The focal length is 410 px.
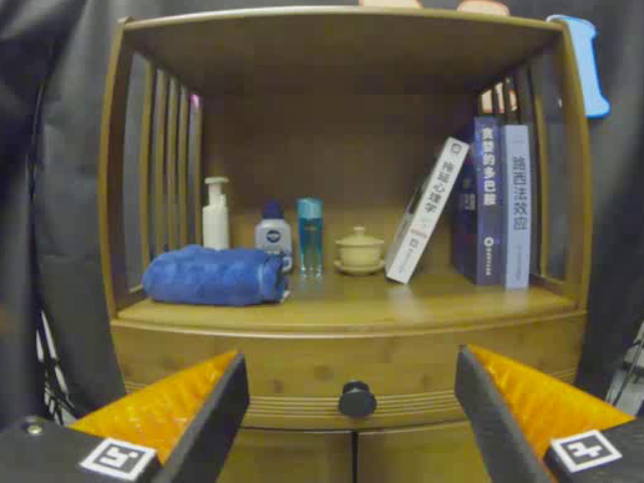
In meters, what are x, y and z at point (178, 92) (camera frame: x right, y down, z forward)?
(-0.238, -0.270, 0.594)

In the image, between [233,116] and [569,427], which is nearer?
[569,427]

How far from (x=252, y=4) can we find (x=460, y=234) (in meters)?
0.703

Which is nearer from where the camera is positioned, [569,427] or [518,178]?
[569,427]

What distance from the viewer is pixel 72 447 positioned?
6.8 centimetres

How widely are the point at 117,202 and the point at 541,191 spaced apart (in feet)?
1.742

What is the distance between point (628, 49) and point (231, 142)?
3.558 feet

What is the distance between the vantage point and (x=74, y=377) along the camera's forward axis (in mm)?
768

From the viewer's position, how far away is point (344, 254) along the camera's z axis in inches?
26.00

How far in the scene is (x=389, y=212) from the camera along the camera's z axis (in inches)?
29.34

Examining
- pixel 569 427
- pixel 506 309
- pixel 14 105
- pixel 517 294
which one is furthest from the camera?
pixel 14 105

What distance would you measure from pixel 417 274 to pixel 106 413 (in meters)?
0.604

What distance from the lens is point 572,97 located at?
1.282 ft

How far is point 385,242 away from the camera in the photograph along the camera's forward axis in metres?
0.748

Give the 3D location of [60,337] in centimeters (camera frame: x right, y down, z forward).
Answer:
(-57.5, 25.8, 74.1)

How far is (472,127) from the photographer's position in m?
0.537

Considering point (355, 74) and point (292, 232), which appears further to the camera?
point (292, 232)

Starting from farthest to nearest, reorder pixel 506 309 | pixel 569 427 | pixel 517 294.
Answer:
1. pixel 517 294
2. pixel 506 309
3. pixel 569 427

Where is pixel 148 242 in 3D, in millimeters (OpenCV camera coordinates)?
(-231, 5, 512)

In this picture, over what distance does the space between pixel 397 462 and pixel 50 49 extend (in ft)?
3.470

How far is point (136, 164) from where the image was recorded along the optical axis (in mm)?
703

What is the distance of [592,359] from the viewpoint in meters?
0.954

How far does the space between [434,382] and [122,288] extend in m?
0.367
